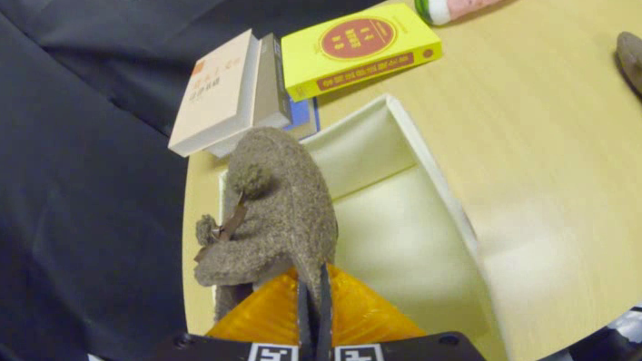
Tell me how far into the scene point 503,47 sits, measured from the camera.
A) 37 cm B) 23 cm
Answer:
A
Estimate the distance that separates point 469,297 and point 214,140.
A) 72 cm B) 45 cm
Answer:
B
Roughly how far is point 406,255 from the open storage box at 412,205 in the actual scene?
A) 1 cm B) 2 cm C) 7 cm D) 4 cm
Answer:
C
